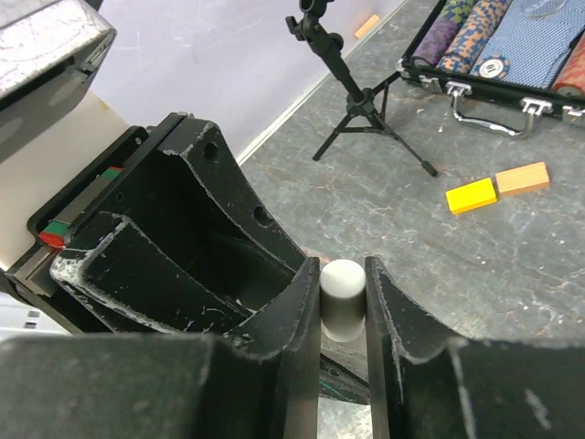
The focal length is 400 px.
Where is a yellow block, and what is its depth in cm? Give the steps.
Position in the image: (473, 196)
Endpoints: (448, 204), (494, 189)
Span in the image = sqrt((494 - 448)^2 + (204 - 189)^2) = 48 px
True span: about 5.2 cm
Depth = focal length * true span / span in the image = 400 * 5.2 / 48 = 43.3 cm
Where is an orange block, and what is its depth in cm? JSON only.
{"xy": [526, 178], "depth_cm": 41.7}
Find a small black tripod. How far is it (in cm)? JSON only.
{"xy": [325, 43], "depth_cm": 40.5}
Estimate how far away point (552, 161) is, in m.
0.423
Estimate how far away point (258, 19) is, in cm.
60.5
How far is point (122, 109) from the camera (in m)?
0.580
